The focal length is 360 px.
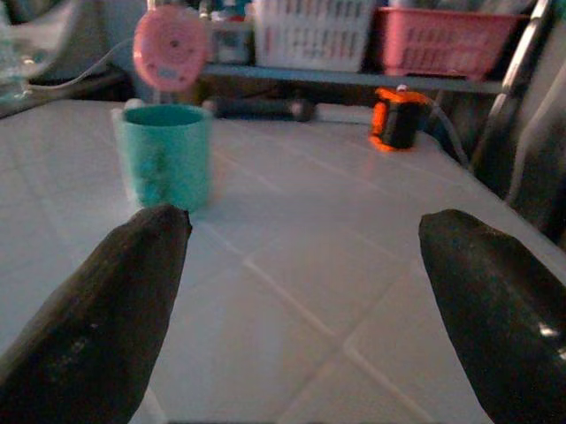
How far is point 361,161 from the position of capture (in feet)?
1.68

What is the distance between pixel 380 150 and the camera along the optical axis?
55.6 cm

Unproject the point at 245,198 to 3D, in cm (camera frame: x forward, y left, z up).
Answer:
(38.4, 3.8, 0.9)

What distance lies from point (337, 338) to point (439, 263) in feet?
0.50

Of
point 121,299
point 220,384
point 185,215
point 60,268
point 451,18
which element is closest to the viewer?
point 121,299

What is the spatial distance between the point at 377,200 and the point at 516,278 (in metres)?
0.35

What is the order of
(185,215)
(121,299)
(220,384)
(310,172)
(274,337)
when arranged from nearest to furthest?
1. (121,299)
2. (185,215)
3. (220,384)
4. (274,337)
5. (310,172)

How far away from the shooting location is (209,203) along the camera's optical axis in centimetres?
36.8

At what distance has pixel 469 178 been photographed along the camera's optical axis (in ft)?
1.59

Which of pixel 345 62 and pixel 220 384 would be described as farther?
pixel 345 62

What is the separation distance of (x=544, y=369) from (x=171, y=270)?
0.07 metres

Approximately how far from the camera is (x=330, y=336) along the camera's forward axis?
225 millimetres

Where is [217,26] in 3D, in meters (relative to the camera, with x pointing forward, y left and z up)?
(0.695, 0.122, 0.349)

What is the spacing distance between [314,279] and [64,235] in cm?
21.4

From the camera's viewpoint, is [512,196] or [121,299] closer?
[121,299]

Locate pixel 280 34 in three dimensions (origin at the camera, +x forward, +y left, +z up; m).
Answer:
(0.677, 0.001, 0.325)

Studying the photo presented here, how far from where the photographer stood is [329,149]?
0.54 meters

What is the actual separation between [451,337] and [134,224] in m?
0.08

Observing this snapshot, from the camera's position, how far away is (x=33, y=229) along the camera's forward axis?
310 mm

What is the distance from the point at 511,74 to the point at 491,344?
812mm

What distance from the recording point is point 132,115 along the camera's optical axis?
321 mm

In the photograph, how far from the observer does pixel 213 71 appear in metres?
0.71

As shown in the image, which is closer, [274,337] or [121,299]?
[121,299]
